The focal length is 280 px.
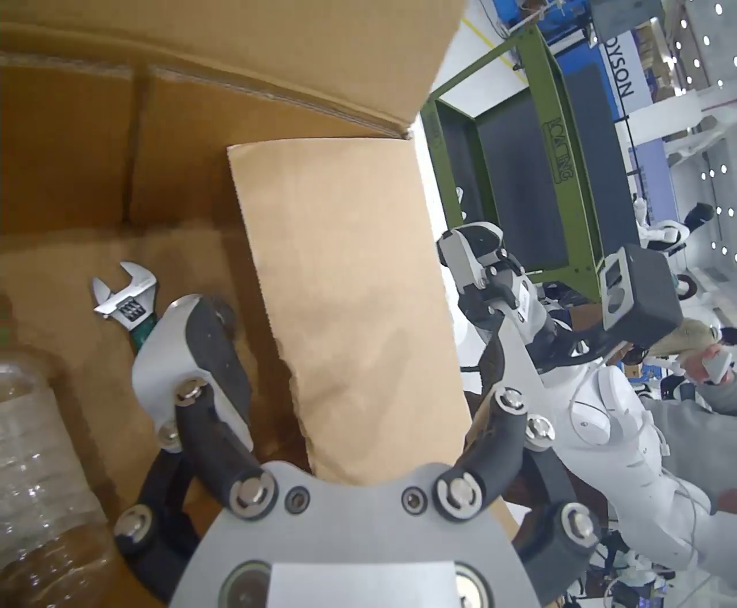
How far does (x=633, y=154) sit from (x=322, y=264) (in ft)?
18.470

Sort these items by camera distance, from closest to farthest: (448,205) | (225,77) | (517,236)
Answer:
1. (225,77)
2. (448,205)
3. (517,236)

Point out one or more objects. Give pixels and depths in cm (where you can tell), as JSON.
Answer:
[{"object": "clear bottle", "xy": [40, 461]}, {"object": "wrench", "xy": [124, 300], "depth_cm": 19.1}]

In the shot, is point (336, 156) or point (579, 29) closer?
point (336, 156)

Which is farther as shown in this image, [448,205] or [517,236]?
[517,236]

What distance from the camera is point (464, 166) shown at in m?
1.026

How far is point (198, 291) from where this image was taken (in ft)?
0.753

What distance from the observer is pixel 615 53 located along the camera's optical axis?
10.922 ft

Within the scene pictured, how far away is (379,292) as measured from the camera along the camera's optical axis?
17.2 cm

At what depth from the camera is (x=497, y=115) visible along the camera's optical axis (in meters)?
1.003

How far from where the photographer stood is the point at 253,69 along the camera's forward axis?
11.1 cm

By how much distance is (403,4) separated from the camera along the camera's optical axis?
0.409ft

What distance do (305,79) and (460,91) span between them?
2834 millimetres

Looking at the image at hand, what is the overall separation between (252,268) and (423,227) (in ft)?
0.530

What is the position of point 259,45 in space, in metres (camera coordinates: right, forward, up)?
(-0.040, 0.105, 0.106)

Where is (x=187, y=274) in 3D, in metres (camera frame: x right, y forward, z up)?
(-0.142, 0.226, 0.026)

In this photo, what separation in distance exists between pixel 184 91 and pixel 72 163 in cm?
7.0

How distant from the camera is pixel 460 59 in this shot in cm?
224.4
